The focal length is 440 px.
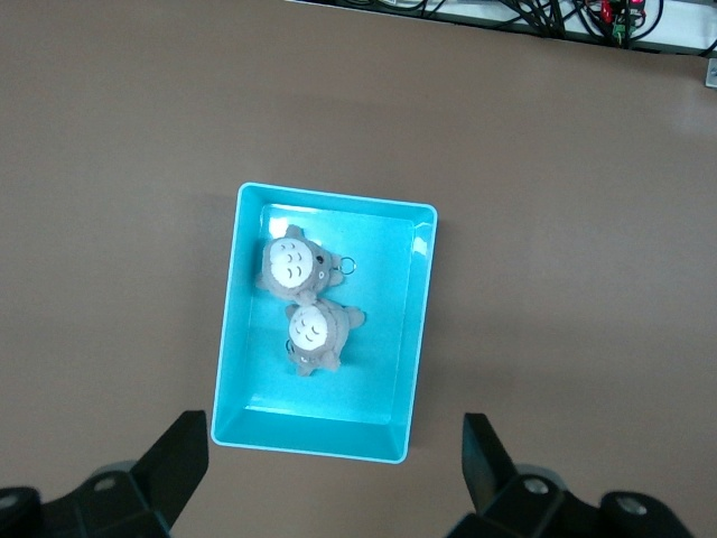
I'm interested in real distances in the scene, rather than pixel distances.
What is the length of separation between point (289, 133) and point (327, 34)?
153mm

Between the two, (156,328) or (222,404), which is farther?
(156,328)

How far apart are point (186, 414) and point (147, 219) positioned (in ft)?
1.791

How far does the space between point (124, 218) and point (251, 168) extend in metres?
0.194

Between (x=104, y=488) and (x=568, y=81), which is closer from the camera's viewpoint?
(x=104, y=488)

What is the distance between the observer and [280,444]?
0.542m

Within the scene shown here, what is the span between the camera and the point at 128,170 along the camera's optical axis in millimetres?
614

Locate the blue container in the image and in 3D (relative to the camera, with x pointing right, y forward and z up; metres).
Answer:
(370,387), at (0.012, 0.635, -0.166)

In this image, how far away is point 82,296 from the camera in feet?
2.022

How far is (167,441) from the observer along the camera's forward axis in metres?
0.129

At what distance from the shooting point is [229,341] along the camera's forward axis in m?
0.544

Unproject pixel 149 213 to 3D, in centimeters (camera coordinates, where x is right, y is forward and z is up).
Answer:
(-30.3, 61.7, 8.6)

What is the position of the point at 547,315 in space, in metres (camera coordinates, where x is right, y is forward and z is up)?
(0.274, 0.641, -0.062)

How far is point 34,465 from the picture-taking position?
621 mm

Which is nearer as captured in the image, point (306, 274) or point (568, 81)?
point (306, 274)

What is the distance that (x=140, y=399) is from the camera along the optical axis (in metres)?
0.624

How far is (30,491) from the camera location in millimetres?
105

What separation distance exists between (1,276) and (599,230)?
867 millimetres
